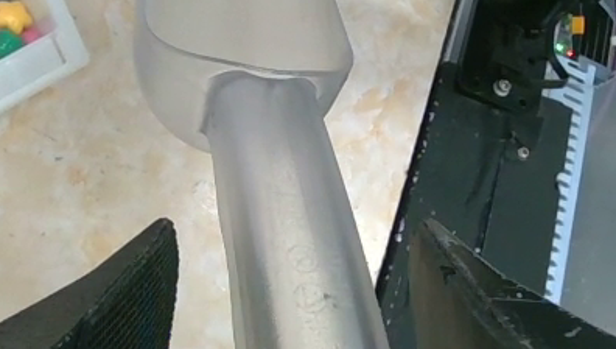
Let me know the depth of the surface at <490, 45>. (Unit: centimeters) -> 52.8cm
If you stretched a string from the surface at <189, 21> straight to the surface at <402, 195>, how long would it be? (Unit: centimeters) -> 30.9cm
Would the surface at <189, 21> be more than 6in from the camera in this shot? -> yes
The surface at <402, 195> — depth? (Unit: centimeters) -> 48.7cm
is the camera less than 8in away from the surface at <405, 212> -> no
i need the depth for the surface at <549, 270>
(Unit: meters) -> 0.493m
